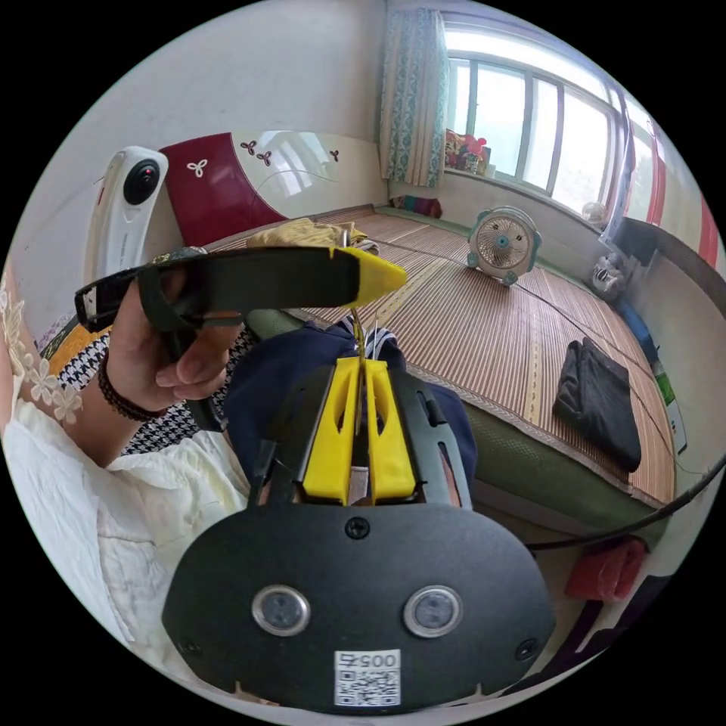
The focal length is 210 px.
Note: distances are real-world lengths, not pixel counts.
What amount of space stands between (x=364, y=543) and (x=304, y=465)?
0.032 m

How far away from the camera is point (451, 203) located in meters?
1.492

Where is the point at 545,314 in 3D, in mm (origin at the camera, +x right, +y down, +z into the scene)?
(721, -207, 647)

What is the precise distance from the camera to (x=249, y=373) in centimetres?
33.2

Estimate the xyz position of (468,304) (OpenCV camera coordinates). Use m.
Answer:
(0.340, -0.206, 0.632)

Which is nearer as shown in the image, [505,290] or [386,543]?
[386,543]

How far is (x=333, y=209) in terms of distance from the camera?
1237mm

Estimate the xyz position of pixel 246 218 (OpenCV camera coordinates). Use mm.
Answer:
(-575, -722, 783)

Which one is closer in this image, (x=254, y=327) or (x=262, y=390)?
(x=262, y=390)

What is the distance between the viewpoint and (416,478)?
62mm

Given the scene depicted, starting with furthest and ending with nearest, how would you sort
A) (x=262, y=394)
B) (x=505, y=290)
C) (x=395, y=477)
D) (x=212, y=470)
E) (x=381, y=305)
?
(x=505, y=290), (x=381, y=305), (x=262, y=394), (x=212, y=470), (x=395, y=477)

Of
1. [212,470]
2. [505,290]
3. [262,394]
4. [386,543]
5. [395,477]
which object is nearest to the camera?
[386,543]

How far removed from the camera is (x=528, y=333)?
560 millimetres

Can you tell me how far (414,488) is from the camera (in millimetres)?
62

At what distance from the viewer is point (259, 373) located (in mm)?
326

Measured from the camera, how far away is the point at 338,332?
1.357 ft

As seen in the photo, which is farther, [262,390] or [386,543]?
[262,390]

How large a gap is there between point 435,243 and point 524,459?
1.179 metres

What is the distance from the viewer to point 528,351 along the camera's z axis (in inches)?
19.97

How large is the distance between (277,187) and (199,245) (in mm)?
539

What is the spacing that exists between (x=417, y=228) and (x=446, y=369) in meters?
1.302

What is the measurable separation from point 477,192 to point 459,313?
1.670 meters

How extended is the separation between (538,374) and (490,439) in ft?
0.835
